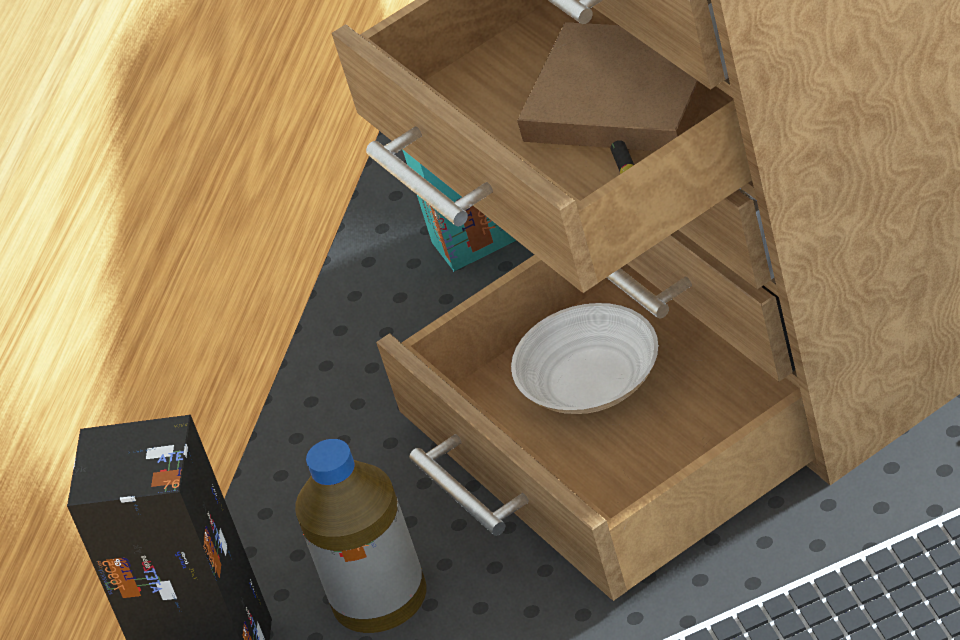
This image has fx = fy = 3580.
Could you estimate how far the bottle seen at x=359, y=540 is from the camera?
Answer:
2.40 m
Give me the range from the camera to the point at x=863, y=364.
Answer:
2.42 m
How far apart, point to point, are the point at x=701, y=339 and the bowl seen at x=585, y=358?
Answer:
0.08 m
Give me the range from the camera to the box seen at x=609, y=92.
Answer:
2.35 m
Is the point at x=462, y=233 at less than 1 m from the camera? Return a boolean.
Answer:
false
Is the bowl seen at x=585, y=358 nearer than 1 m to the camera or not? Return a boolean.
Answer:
false
